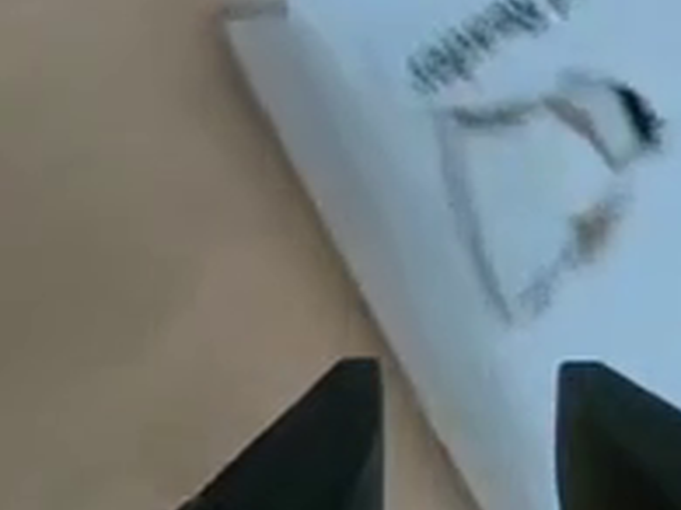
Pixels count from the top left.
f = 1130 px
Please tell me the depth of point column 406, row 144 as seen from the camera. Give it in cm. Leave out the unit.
11.8

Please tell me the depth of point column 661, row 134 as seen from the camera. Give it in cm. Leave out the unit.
13.5

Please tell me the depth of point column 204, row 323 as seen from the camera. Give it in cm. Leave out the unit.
12.7

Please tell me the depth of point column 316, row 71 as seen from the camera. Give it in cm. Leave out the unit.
11.3

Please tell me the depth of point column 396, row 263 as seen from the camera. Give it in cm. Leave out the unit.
12.1

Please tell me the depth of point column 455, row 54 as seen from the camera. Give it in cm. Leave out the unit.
12.0

